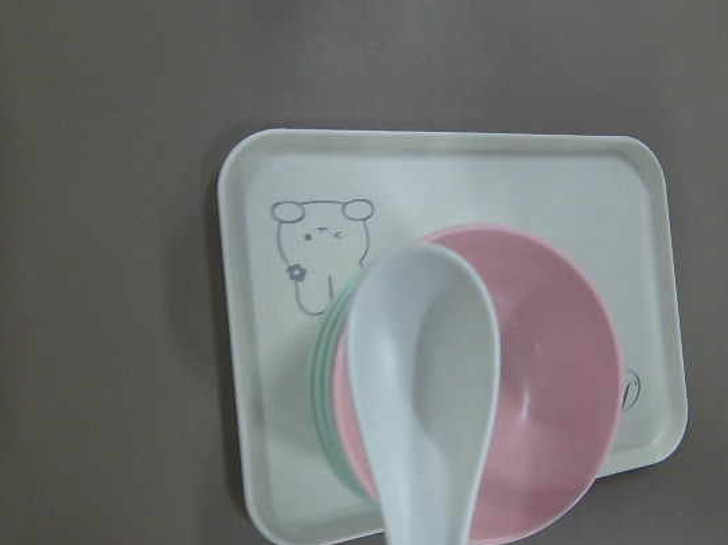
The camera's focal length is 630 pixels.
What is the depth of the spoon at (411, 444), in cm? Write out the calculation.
Physical size ≈ 3.1 cm
Opposite edges: (365, 444), (487, 444)
Apparent size = 487 - 365 = 122 px
Distance = focal length * physical size / apparent size = 630 * 3.1 / 122 = 16.0 cm
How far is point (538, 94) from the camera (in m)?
0.41
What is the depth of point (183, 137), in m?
0.32
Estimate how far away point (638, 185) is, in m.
0.44
